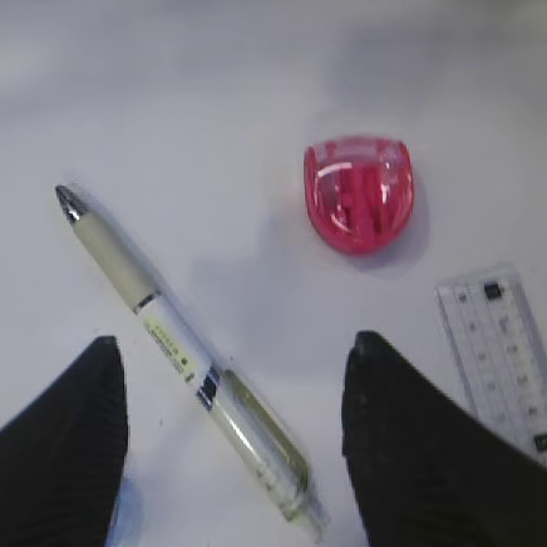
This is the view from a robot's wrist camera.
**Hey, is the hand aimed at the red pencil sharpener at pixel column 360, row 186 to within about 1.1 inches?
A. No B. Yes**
A.

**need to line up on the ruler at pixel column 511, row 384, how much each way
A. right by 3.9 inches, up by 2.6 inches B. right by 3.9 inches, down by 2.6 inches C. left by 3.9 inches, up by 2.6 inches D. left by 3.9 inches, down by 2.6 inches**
B.

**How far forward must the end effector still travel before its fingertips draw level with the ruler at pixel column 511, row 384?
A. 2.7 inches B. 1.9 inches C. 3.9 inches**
A.

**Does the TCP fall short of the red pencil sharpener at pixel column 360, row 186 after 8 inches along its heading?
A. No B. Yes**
A.

